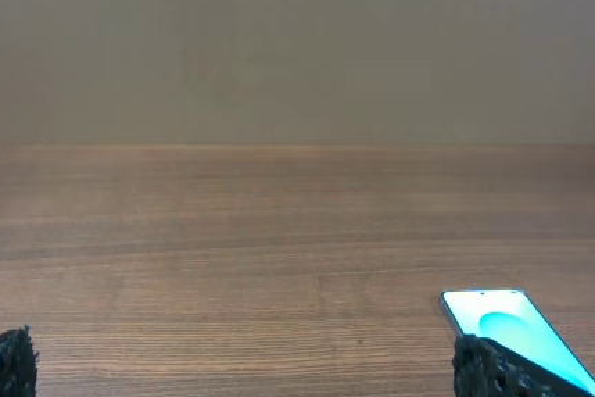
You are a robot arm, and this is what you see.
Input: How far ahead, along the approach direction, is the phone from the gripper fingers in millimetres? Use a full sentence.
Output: Only counting the approach direction, the phone is forward of the fingertip plane by 197 millimeters.
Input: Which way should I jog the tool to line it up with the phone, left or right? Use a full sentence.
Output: Relative to the end effector, the phone falls on the right.
